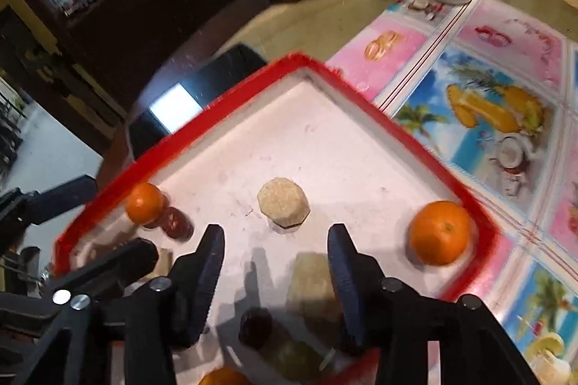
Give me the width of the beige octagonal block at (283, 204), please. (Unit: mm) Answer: roughly 33 millimeters
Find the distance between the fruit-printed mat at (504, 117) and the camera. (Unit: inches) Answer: Approximately 6.5 inches.
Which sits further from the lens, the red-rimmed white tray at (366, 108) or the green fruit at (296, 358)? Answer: That's the red-rimmed white tray.
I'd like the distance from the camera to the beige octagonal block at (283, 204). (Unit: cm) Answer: I'd say 15.4 centimeters.
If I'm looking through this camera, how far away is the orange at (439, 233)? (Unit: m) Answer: Roughly 0.120 meters.
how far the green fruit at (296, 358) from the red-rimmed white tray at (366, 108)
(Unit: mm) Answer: Somewhere around 158 millimeters.
